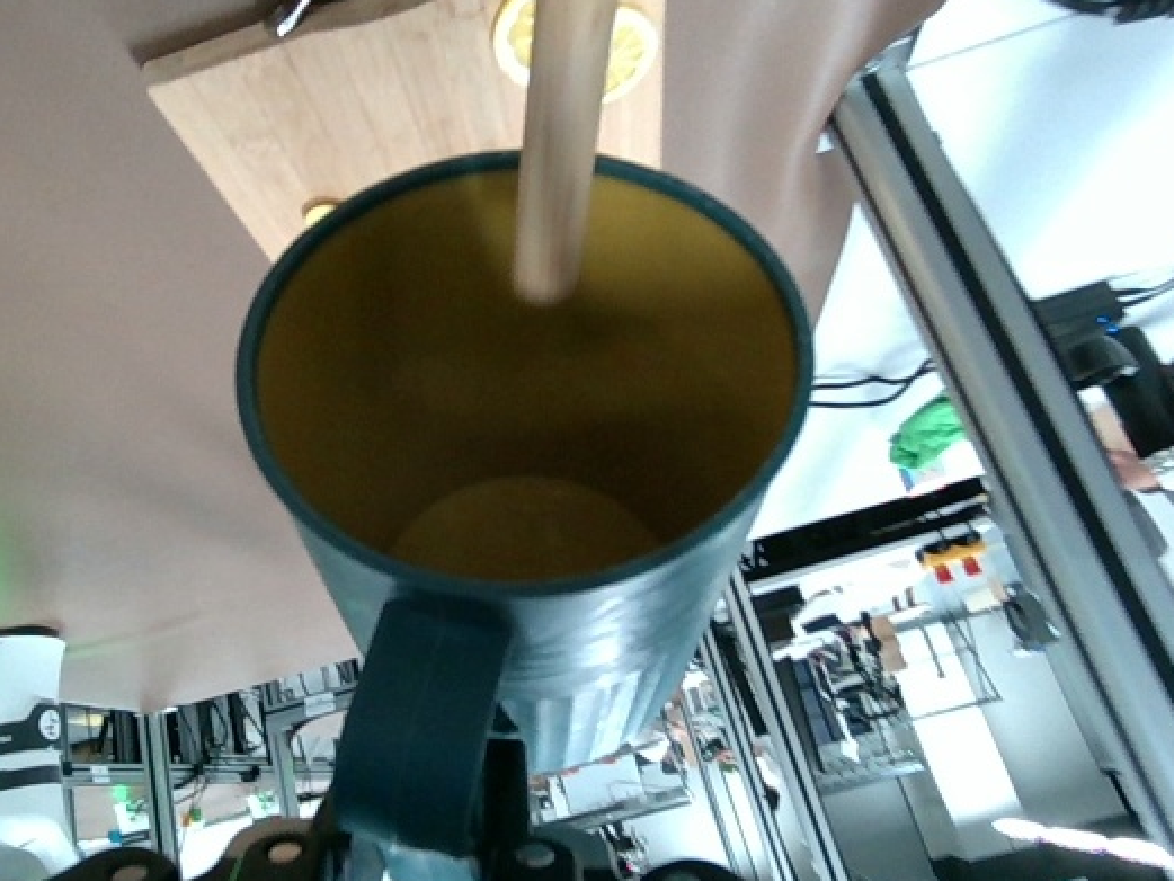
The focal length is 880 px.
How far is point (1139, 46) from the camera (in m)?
0.566
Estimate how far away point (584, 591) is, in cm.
11.1
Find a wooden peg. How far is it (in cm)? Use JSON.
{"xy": [566, 95], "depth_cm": 12.3}
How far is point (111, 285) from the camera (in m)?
0.523
